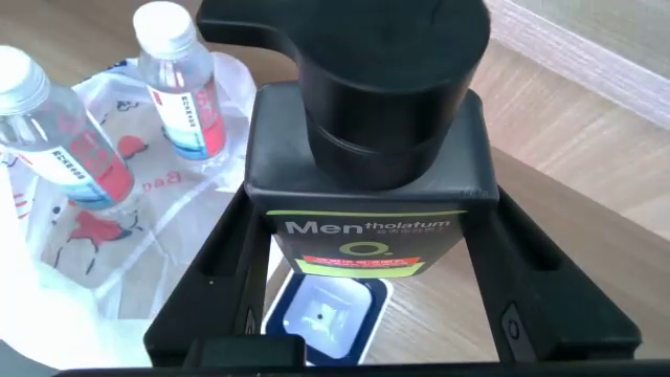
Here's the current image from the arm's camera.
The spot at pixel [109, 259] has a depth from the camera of 32.4 cm.
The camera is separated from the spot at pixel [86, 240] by 33.0 cm.
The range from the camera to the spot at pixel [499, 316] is 8.7 cm.
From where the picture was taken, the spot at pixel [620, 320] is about 6.6 cm away.
